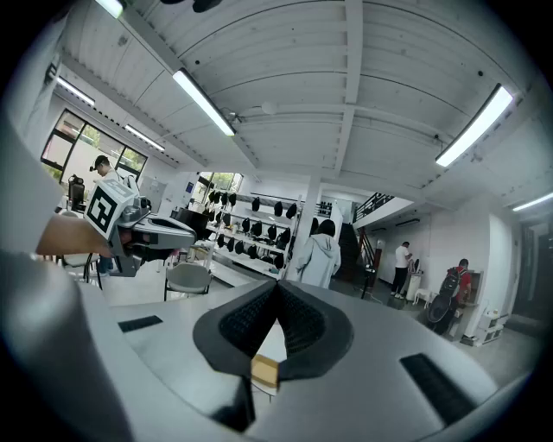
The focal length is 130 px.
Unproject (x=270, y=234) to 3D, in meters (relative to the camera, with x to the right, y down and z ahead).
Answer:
(-0.132, 0.285, 2.168)

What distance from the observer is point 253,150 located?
110.51 inches

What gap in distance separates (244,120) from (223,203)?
1.650 meters

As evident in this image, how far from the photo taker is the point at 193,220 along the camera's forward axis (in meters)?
1.988

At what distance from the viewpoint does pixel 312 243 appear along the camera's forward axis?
5.254ft

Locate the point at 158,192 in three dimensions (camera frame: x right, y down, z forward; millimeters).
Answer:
(-4401, -902, 3806)

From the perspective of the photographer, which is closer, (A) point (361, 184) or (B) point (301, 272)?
(B) point (301, 272)

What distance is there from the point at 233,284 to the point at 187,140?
3614 mm

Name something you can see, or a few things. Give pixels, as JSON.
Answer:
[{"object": "container", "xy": [265, 372]}, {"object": "table", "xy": [272, 341]}]

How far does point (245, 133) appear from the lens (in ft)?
7.354

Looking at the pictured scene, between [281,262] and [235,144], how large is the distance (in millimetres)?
2428

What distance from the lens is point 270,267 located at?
237.8 centimetres

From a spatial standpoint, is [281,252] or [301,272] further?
[281,252]

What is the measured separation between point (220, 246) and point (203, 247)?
0.390 m

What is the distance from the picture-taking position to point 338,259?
163.2 centimetres

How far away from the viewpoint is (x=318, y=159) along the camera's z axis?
2537mm

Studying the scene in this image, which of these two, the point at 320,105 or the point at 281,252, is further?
the point at 281,252

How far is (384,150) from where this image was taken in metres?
1.638
